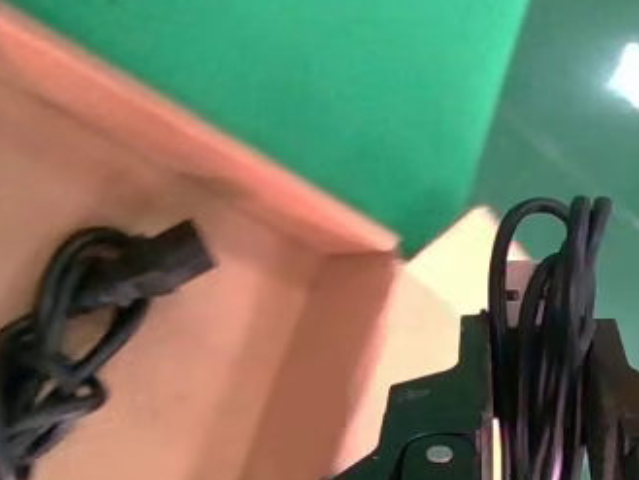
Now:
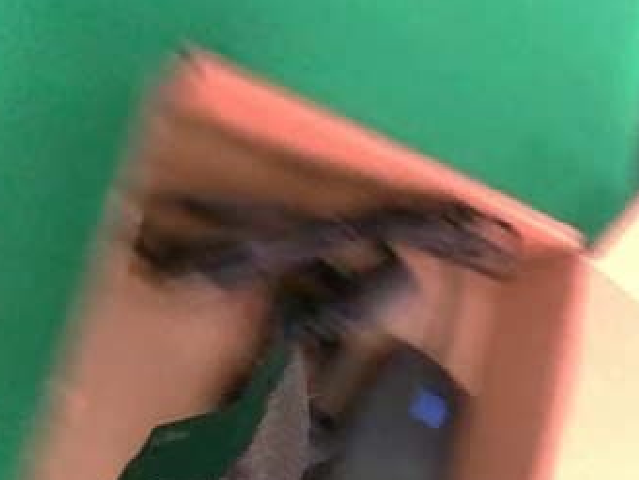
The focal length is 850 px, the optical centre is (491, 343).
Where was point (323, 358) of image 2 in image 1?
[112, 326]
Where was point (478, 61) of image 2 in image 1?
[321, 53]
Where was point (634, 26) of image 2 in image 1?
[490, 42]
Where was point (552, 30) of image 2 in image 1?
[404, 33]
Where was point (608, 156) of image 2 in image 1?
[449, 170]
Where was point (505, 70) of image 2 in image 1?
[349, 66]
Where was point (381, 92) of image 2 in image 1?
[210, 69]
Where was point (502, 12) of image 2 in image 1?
[352, 8]
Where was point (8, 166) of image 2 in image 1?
out of view
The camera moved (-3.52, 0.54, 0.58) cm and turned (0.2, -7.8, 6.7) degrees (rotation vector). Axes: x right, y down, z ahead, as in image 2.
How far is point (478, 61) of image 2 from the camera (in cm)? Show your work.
In image 1: (321, 53)
Lens distortion: small
With the camera's turn undone = (321, 53) rotated by (-0.2, 7.8, -6.7) degrees = (407, 77)
Parallax in x = 407 − 478 = -71 px
Pixels from centre = 407 − 491 = -84 px
Depth = (focal length × move right − pixels from centre × move ahead) / parallax = (850 × (-3.52) − (-84) × 0.58) / (-71) = (-2992 − (-48.72)) / (-71) = -2943.28 / (-71) = 41.5 cm
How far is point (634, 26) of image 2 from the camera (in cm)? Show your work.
In image 1: (490, 42)
Lens distortion: small
With the camera's turn undone = (490, 42) rotated by (-0.2, 7.8, -6.7) degrees = (571, 39)
Parallax in x = 571 − 634 = -63 px
Pixels from centre = 571 − 491 = 80 px
Depth = (focal length × move right − pixels from centre × move ahead) / parallax = (850 × (-3.52) − 80 × 0.58) / (-63) = (-2992 − 46.4) / (-63) = -3038.4 / (-63) = 48.2 cm
